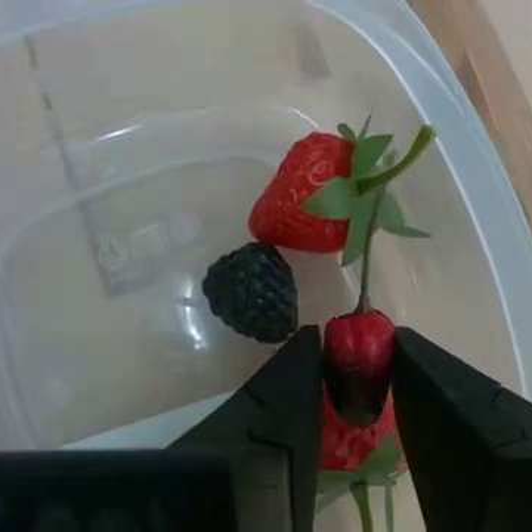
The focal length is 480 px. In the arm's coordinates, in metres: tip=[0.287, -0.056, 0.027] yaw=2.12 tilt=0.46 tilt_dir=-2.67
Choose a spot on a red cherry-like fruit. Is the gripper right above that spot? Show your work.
Red cherry-like fruit: pixel (356, 359)
Going straight down, the gripper lands at: (366, 345)
Offset right in the image: about -0.004 m
Offset up in the image: about -0.001 m
Image right, in the arm's axes = (cos(yaw), sin(yaw)) = (cos(2.12), sin(2.12)) = (-0.522, 0.853)
Image up, in the arm's axes = (-sin(yaw), cos(yaw)) = (-0.853, -0.522)
Move = offset right * image right + offset up * image up = -0.004 * (-0.522, 0.853) + (-0.001) * (-0.853, -0.522) = (0.003, -0.003) m
Goal = tip + move = (0.287, -0.056) + (0.003, -0.003) = (0.290, -0.059) m
Distance to move = sqrt(0.003^2 + (-0.003)^2) = 0.004 m
Lined up (within 0.02 m)? 0.004 < 0.02, so yes
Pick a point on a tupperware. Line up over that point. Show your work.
Tupperware: pixel (501, 316)
Going straight down, the gripper lands at: (366, 345)
Offset right in the image: about 0.049 m
Offset up in the image: about 0.007 m
Image right, in the arm's axes = (cos(yaw), sin(yaw)) = (cos(2.12), sin(2.12)) = (-0.522, 0.853)
Image up, in the arm's axes = (-sin(yaw), cos(yaw)) = (-0.853, -0.522)
Move = offset right * image right + offset up * image up = 0.049 * (-0.522, 0.853) + 0.007 * (-0.853, -0.522) = (-0.032, 0.038) m
Goal = tip + move = (0.287, -0.056) + (-0.032, 0.038) = (0.255, -0.018) m
Distance to move = sqrt((-0.032)^2 + 0.038^2) = 0.050 m
Lined up to begin with (within 0.02 m)? 0.050 >= 0.02, so no
